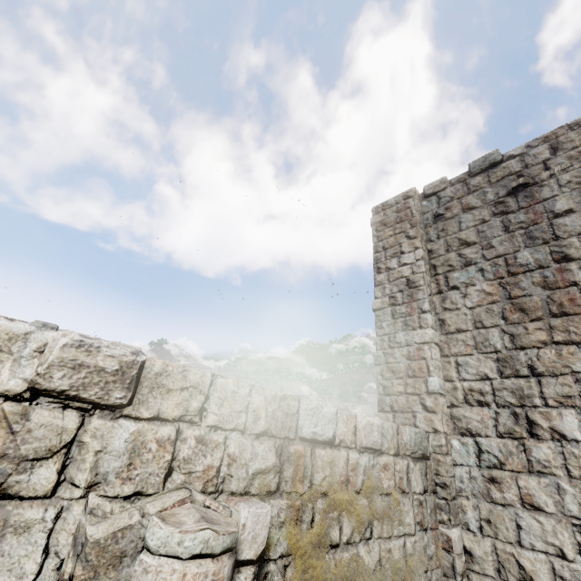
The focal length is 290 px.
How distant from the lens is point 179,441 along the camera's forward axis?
2258 millimetres

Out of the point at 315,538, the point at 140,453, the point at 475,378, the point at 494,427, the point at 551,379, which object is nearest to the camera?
the point at 140,453

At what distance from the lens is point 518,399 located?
191 inches

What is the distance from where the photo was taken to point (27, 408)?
5.64 feet

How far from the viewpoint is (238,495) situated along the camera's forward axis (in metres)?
2.48

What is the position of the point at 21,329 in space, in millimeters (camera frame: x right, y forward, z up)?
(-1655, 1786, -243)

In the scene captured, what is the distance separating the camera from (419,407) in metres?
5.62

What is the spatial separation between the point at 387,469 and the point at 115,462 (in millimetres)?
3602

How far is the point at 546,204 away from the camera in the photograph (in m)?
5.66

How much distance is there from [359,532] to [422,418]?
2.77m

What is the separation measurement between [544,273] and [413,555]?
506 centimetres

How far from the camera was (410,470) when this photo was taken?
4.54 metres

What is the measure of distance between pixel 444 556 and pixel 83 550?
5.33 metres

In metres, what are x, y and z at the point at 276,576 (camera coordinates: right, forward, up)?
(-0.12, 2.52, -2.48)

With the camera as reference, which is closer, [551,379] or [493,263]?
[551,379]

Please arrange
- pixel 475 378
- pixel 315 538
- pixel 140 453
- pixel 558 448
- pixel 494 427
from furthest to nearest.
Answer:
1. pixel 475 378
2. pixel 494 427
3. pixel 558 448
4. pixel 315 538
5. pixel 140 453

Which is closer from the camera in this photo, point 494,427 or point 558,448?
point 558,448

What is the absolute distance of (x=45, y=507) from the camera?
1669mm

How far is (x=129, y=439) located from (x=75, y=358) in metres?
0.68

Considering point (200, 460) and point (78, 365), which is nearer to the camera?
point (78, 365)

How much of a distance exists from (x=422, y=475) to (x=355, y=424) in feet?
6.62

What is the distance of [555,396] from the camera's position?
4555 millimetres

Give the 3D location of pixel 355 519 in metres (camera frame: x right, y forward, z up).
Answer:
(0.76, 3.40, -2.68)
